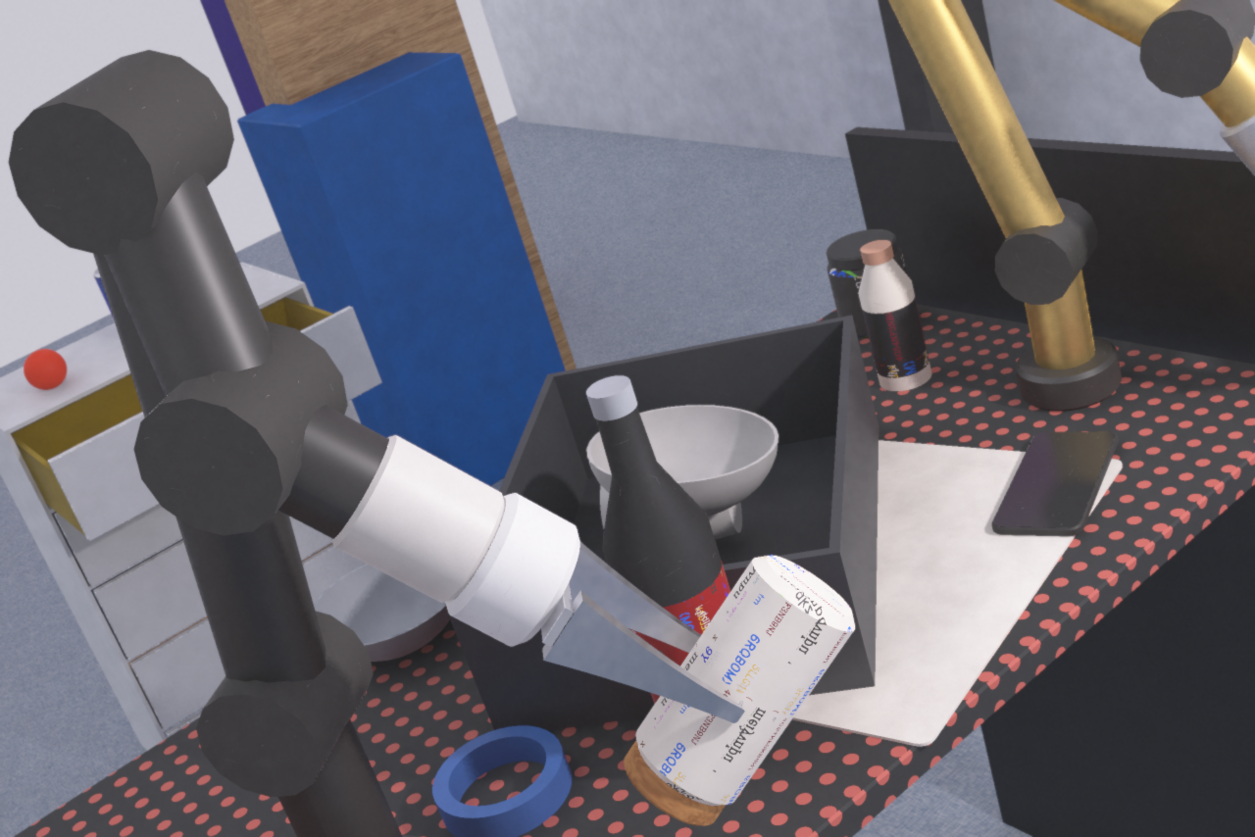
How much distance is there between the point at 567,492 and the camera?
151.7 cm

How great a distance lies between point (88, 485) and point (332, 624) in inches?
58.16

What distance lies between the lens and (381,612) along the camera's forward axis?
1.468m

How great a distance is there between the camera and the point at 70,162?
80.2 centimetres

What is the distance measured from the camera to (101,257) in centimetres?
84.6

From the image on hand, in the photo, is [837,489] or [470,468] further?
[470,468]

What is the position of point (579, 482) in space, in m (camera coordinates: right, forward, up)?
(-0.047, 1.562, -0.063)

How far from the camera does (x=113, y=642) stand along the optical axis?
8.699 ft

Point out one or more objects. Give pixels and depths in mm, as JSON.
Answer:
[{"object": "bowl", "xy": [704, 452], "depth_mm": 1385}, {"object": "phone", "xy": [1056, 484], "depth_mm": 1334}]

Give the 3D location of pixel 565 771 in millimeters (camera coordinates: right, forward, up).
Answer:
(-46, 1171, -260)

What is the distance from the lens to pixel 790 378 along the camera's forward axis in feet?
4.938

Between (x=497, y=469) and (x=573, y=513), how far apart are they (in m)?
2.046

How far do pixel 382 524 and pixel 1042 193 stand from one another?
782mm

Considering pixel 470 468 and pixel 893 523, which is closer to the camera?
pixel 893 523

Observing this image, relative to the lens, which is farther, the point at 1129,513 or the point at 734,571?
the point at 1129,513

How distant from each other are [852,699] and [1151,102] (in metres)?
3.044

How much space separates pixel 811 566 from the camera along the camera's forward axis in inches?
44.71

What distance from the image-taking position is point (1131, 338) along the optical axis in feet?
5.230
